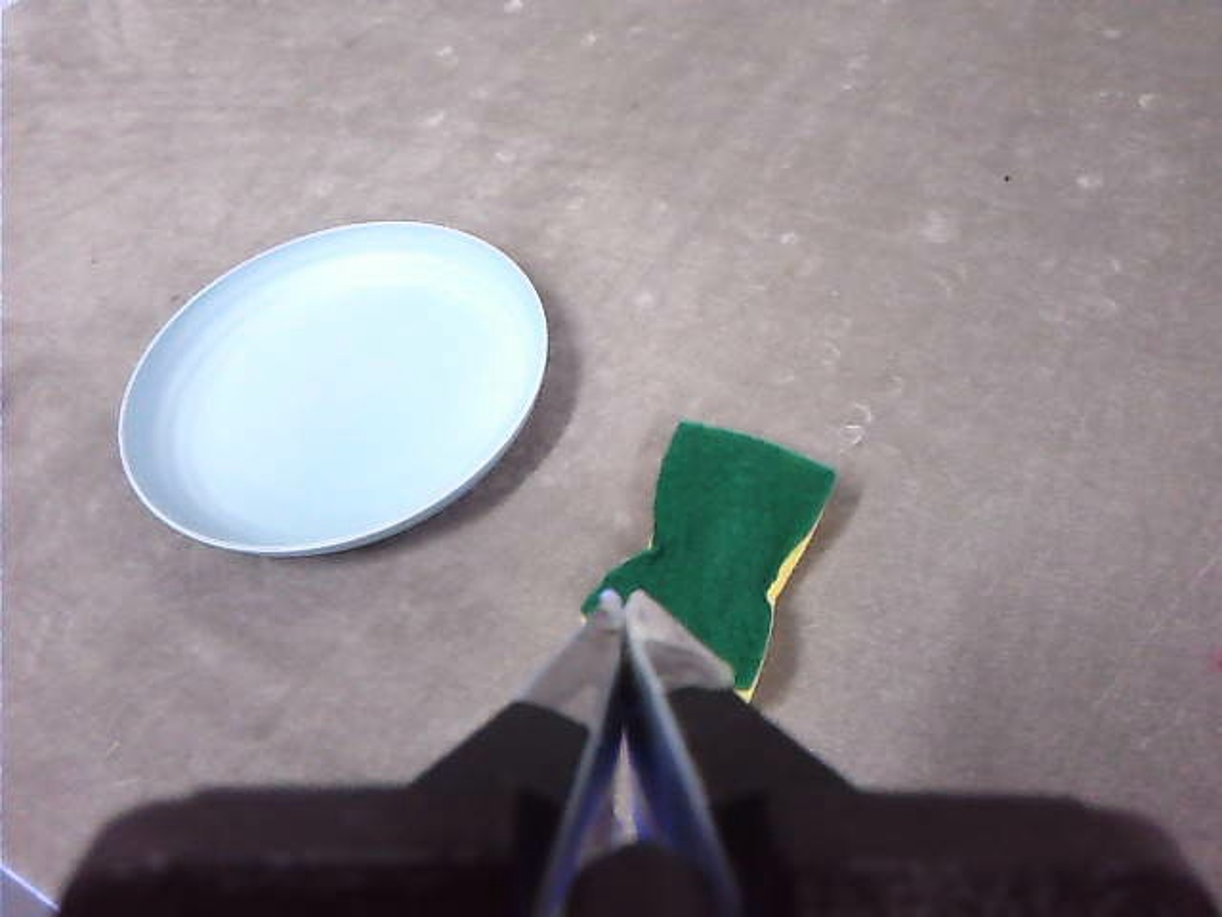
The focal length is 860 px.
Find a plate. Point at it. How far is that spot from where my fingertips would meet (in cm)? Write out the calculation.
Where the fingertips would meet: pixel (632, 663), depth ≈ 12.3 cm
Plate: pixel (340, 383), depth ≈ 42.1 cm
Forward = object depth - fingertip depth = 42.1 - 12.3 = 29.8 cm
Right of the fingertips ≈ -14.0 cm
Down from the fingertips ≈ -6.6 cm
Total distance = √(forward² + right² + down²) = √(29.8² + (-14.0)² + (-6.6)²) = 33.6 cm
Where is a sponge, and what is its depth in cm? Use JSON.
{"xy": [739, 501], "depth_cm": 32.4}
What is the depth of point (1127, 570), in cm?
32.9
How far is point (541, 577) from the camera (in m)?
0.355
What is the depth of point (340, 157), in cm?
53.8
